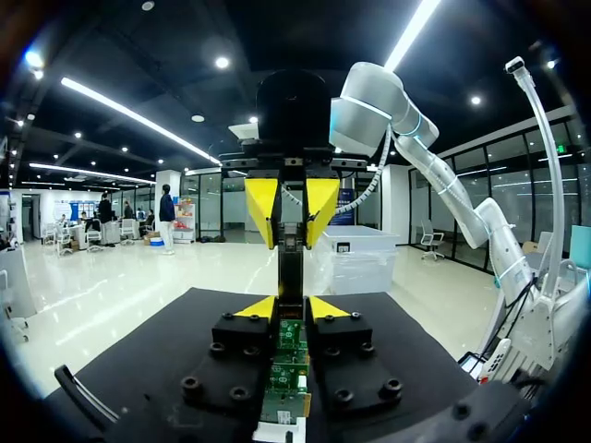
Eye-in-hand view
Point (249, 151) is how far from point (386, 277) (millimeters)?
2531 mm
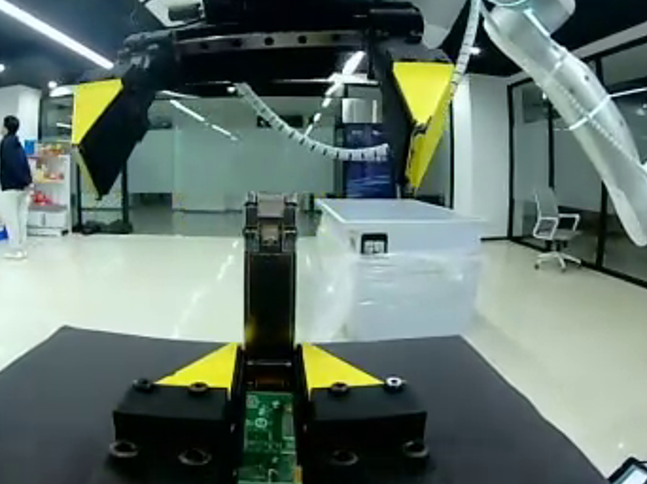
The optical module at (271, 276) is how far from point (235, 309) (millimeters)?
2937 mm
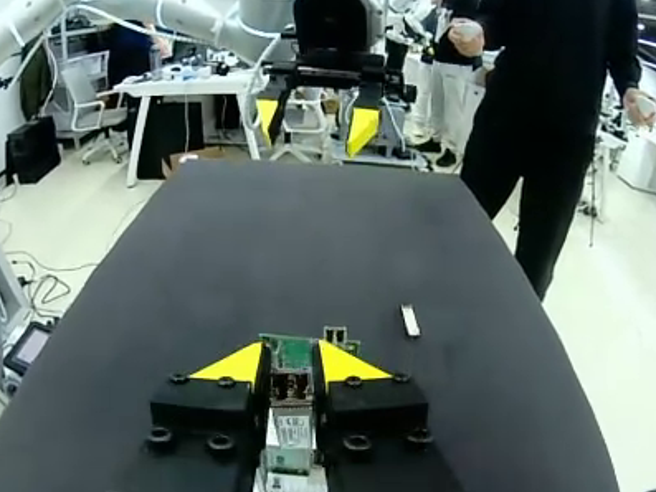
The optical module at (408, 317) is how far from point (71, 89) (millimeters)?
3660 mm
